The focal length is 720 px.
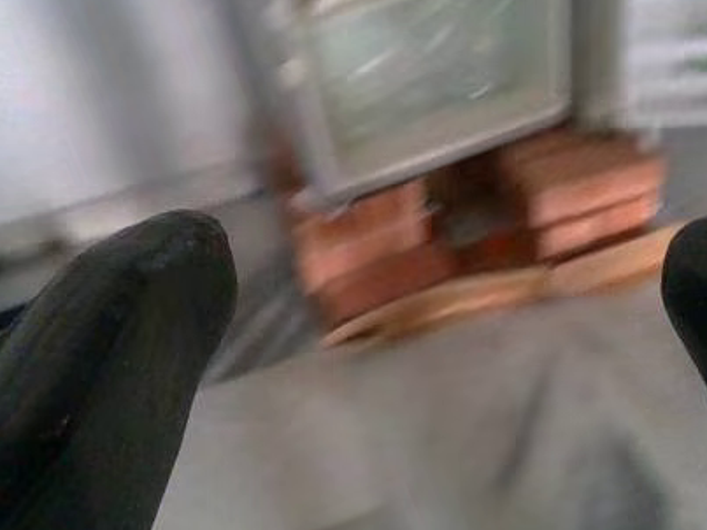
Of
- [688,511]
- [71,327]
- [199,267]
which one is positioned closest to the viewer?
[71,327]

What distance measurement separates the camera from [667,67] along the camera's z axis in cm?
89.5

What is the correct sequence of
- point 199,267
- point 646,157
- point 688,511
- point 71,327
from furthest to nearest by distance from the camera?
1. point 646,157
2. point 688,511
3. point 199,267
4. point 71,327

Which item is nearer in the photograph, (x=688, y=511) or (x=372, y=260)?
(x=688, y=511)

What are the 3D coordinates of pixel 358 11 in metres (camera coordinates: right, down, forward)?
(0.006, -0.347, 0.957)

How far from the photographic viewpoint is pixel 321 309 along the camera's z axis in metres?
1.16

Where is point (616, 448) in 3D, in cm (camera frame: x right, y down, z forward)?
(34.2, 23.8, 92.0)

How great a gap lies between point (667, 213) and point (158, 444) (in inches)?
50.00

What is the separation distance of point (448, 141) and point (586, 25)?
25.9 centimetres

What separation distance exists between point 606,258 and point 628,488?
1.137 feet

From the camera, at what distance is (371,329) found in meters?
1.08

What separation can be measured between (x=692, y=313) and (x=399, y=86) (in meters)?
1.01

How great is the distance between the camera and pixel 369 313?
106.9cm

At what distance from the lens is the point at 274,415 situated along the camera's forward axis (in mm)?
1043

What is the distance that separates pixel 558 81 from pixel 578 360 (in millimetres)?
419

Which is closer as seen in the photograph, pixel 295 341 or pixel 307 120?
pixel 307 120

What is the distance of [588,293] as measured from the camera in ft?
3.62

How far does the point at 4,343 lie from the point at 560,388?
989 mm

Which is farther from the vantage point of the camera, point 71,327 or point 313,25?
point 313,25

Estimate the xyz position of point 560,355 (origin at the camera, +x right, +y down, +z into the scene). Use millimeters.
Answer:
(300, 131, 1028)

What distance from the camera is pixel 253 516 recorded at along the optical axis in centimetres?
94.6

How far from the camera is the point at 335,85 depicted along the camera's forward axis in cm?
103.2

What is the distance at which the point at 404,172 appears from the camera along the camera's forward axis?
1.04 meters
